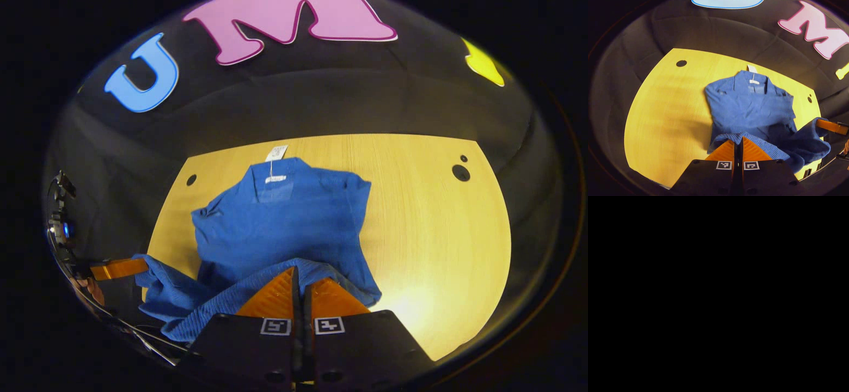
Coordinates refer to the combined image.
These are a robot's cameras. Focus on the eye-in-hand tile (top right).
The z-distance from the camera to the yellow table @ [664, 114] is 32.9 cm.
The actual distance between the blue corduroy garment @ [750, 110] and the yellow table @ [664, 114] is close to 33.0 cm.
The blue corduroy garment @ [750, 110] has a depth from the camera of 35.5 cm.
